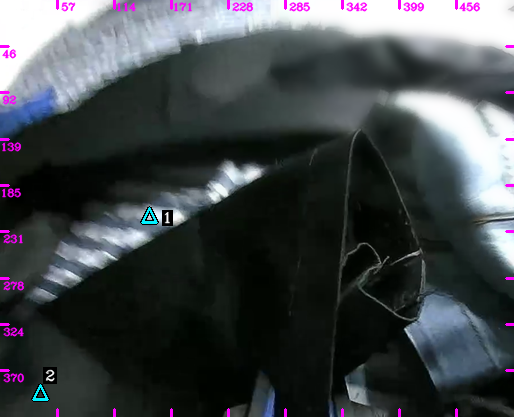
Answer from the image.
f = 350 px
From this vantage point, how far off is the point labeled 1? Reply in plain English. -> Approximately 24.6 centimeters.
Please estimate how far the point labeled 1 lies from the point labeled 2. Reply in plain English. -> Best guess: 14.0 centimeters.
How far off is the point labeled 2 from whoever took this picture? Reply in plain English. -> About 15.9 centimeters from the camera.
